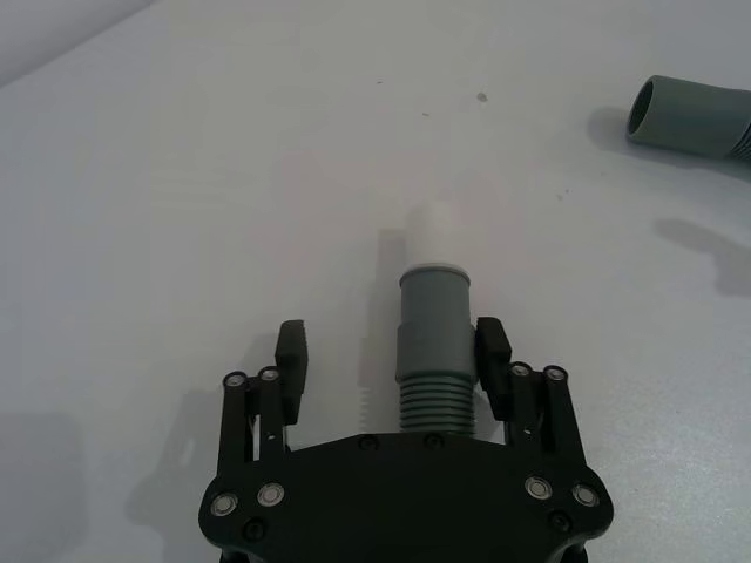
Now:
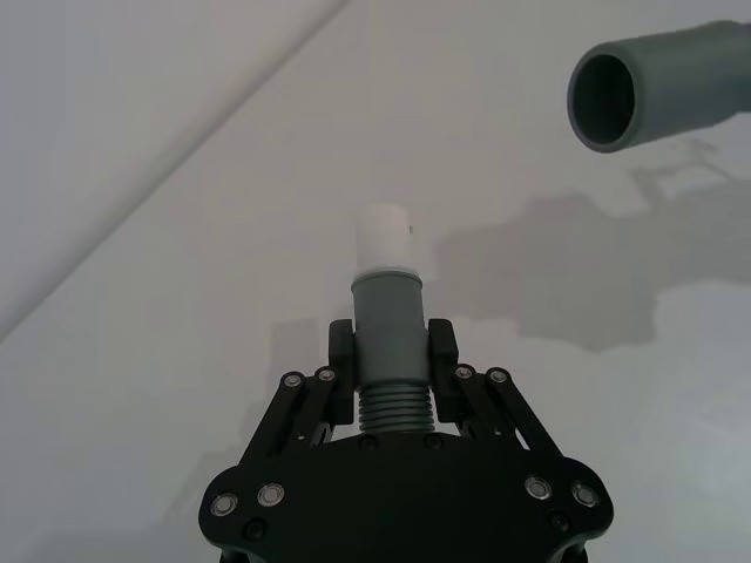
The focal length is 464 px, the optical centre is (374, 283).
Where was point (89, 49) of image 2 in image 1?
out of view
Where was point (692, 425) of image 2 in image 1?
out of view
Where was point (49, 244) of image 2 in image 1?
out of view
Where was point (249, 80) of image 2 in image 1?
out of view
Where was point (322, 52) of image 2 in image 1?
out of view
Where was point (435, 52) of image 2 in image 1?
out of view
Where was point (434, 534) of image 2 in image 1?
on the gripper
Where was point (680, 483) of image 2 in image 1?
out of view
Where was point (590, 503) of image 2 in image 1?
on the gripper
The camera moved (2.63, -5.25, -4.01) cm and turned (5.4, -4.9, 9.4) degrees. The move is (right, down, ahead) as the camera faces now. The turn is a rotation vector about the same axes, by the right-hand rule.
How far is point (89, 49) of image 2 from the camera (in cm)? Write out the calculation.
In image 1: out of view, so can't triangulate
Depth by eye ≈ 19.7 cm
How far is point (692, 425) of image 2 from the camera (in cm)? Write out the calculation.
In image 1: out of view, so can't triangulate
Depth by eye ≈ 19.1 cm
